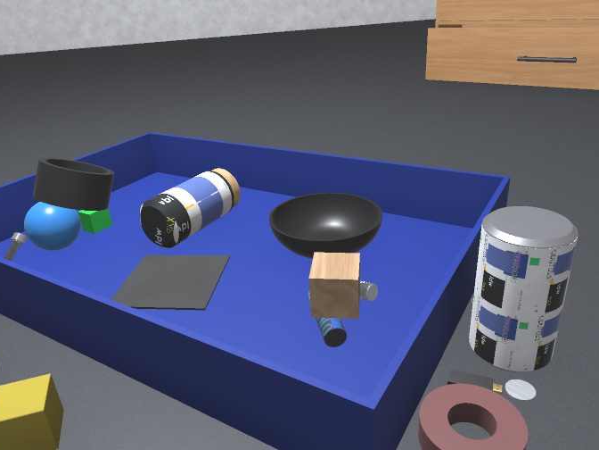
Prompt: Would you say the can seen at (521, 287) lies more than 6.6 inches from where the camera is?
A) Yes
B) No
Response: A

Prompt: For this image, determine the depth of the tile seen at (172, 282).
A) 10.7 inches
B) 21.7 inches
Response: B

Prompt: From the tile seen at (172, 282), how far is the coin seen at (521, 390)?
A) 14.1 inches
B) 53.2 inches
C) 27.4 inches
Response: A

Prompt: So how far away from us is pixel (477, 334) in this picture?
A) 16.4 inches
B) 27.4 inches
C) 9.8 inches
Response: A

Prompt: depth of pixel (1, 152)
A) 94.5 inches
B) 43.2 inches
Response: B

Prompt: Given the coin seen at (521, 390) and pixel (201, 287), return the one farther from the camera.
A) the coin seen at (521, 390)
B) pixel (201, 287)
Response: B

